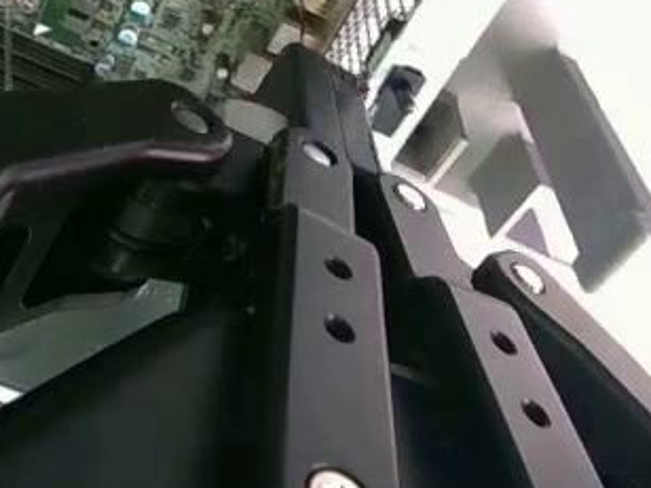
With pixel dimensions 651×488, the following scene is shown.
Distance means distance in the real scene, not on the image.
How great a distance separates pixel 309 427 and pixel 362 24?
23.2cm

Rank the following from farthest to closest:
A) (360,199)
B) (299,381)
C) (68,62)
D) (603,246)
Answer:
(68,62) > (603,246) > (360,199) > (299,381)

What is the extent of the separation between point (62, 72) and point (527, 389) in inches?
12.45

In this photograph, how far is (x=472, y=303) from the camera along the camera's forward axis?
0.104m

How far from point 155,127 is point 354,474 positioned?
0.178 ft

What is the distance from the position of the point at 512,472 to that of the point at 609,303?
0.703 ft

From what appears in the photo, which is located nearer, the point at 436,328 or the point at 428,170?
the point at 436,328

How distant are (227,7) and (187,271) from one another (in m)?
0.255

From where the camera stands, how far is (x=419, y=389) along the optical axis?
0.097 m

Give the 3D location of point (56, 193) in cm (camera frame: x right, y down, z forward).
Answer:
(-3.0, -0.6, 9.2)

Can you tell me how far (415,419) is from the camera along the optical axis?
9.2 centimetres

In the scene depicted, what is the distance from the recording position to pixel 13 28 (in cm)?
34.9

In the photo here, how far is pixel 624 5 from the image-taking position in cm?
36.4

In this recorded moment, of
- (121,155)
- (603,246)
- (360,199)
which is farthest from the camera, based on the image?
(603,246)

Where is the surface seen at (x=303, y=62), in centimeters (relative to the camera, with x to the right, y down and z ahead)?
(-0.4, -3.4, 15.5)

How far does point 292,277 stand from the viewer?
9.0 centimetres

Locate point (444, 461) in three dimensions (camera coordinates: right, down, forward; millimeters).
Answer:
(12, 22, 89)

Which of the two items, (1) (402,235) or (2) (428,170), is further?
(2) (428,170)

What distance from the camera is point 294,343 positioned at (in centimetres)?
8.1

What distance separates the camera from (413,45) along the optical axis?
19.7 centimetres

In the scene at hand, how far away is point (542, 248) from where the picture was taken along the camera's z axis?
0.408 m

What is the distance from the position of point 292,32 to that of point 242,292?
24.0 centimetres

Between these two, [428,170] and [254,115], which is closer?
[254,115]
